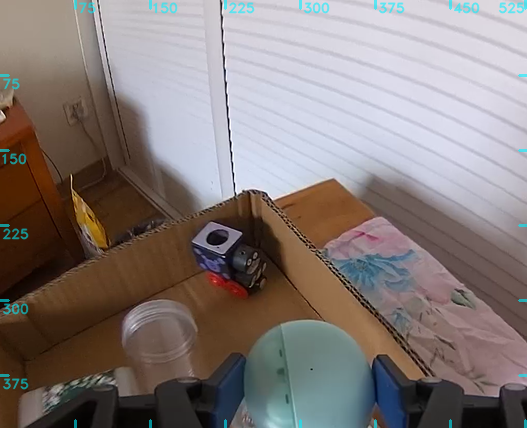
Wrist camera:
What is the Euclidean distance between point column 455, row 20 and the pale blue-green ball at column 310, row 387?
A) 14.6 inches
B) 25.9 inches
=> A
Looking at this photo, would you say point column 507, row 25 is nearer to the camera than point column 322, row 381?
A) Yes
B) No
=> B
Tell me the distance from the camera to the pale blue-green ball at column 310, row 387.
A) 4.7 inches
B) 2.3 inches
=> A
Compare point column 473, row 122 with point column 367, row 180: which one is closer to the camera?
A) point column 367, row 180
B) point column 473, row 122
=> B
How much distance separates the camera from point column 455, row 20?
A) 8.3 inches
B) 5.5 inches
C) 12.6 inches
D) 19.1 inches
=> C
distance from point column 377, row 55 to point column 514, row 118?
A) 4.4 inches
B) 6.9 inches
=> B
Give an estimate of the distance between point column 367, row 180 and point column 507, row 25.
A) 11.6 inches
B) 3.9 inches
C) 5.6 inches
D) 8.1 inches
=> A
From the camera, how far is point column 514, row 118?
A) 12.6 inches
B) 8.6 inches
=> A
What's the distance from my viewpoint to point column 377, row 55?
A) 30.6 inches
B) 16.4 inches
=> B
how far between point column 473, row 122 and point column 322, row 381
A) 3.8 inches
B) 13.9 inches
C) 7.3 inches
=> B
